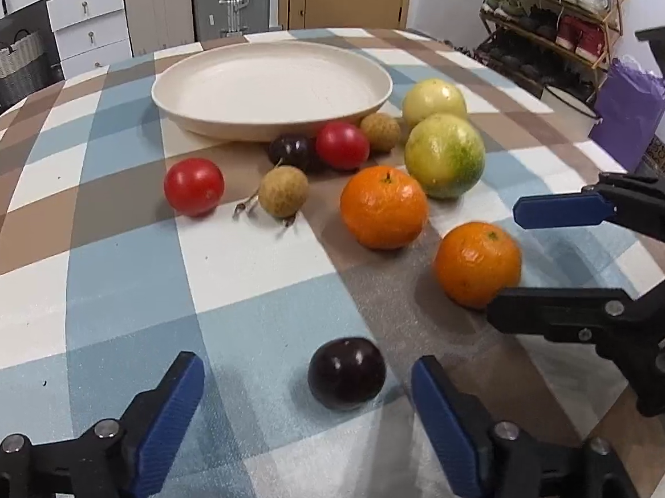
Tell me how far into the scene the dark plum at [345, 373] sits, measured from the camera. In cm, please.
approximately 11.1 cm
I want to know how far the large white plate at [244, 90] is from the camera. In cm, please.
approximately 28.8 cm
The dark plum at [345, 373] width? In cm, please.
approximately 2.7 cm
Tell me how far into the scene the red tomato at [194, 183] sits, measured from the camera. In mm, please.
approximately 170 mm
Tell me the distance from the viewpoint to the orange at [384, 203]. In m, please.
approximately 0.154 m
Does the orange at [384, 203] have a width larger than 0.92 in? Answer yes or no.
yes
